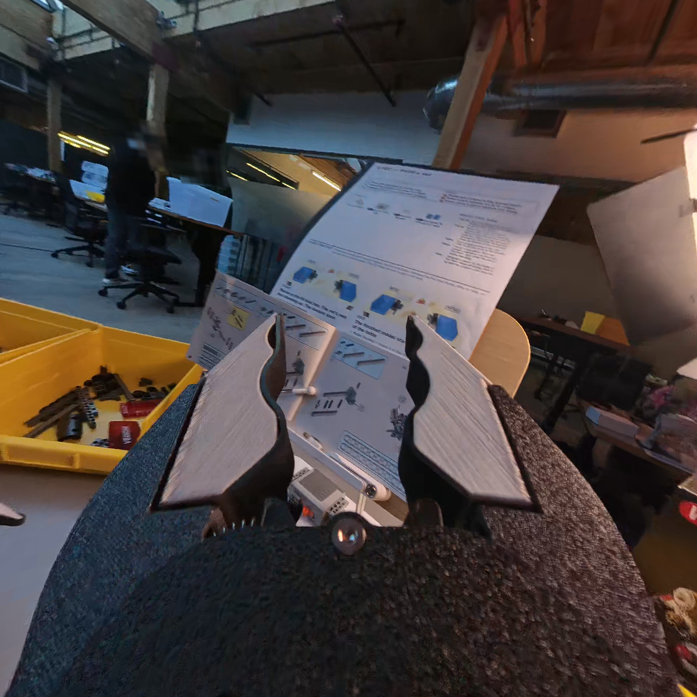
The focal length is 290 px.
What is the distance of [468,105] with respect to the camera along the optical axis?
83.87 inches

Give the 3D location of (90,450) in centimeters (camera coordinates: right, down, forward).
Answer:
(-32.6, 12.9, 37.0)

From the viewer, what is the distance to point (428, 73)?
3.53 meters

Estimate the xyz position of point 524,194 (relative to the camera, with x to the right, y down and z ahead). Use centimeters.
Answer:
(22.8, -20.0, 38.0)

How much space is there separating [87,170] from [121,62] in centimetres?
185.8

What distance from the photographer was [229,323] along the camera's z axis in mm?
382

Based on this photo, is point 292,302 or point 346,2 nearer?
point 292,302

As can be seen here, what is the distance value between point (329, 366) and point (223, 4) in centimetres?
527.3

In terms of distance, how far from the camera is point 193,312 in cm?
320.2

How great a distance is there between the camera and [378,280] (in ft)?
1.20

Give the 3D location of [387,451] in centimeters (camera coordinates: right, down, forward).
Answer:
(4.1, 10.7, 30.4)

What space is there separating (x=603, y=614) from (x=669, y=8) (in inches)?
146.92

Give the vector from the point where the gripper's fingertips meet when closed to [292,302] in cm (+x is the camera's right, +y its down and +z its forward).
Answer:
(-7.8, -5.0, 25.2)

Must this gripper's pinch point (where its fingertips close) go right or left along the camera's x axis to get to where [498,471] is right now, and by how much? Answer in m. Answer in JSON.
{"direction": "right", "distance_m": 0.034}

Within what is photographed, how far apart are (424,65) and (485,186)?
14.871ft

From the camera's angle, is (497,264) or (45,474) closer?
(497,264)

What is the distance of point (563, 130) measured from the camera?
2919 mm

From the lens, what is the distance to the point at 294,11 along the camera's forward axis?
301.7 cm

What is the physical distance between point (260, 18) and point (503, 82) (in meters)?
2.83

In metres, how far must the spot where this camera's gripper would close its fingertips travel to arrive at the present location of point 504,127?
4.23

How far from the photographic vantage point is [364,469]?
30.8 centimetres

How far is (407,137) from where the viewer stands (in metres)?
3.73

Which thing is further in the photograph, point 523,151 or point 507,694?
point 523,151

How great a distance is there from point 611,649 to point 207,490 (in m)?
0.07

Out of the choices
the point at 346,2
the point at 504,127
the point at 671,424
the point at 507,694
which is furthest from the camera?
the point at 504,127

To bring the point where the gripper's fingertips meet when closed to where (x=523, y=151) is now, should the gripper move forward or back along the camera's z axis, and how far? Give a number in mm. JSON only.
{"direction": "forward", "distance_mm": 2967}

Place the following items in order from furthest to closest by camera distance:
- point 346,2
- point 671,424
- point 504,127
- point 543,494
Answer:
point 504,127, point 346,2, point 671,424, point 543,494
